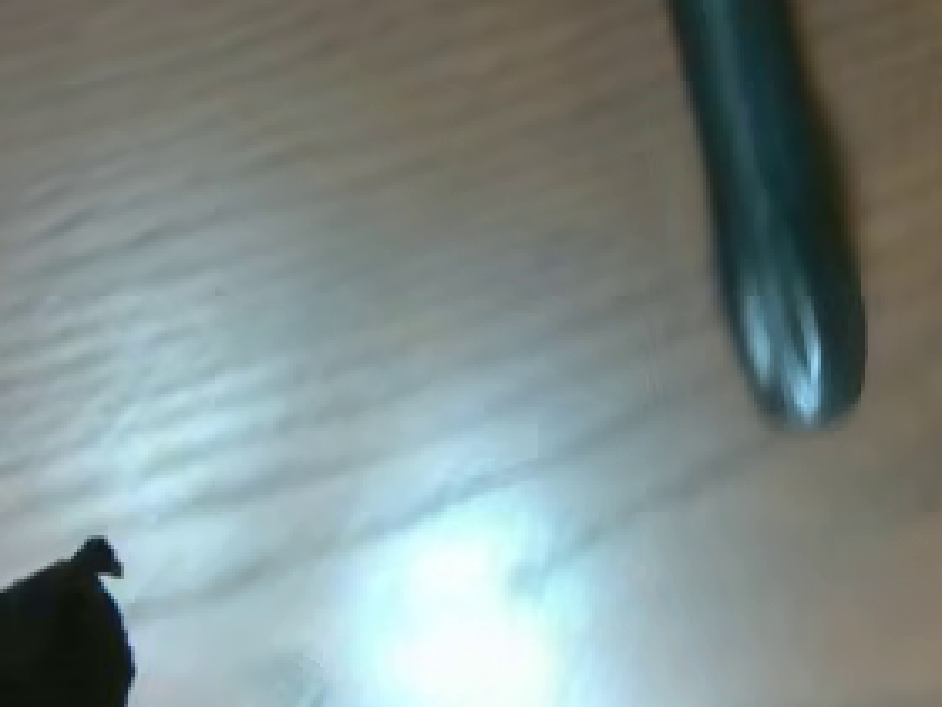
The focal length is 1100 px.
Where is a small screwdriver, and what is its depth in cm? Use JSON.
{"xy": [785, 254], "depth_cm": 16.8}
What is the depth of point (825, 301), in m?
0.170
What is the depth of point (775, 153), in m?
0.166
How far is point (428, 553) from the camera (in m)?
0.196
